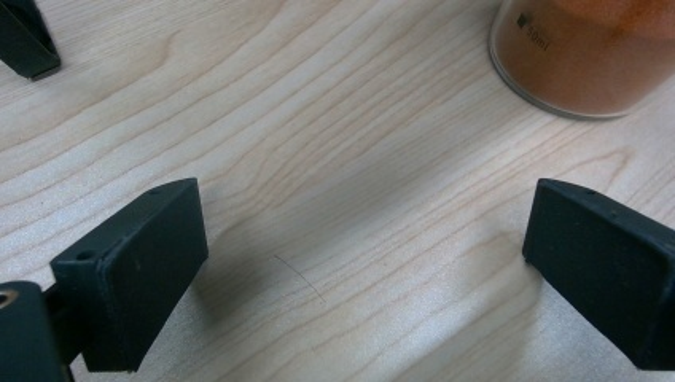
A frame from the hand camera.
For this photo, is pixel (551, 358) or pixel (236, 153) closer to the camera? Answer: The nearer one is pixel (551, 358).
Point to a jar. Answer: (581, 56)
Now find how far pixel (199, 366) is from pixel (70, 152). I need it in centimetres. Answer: I get 9.0 centimetres.
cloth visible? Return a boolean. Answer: False
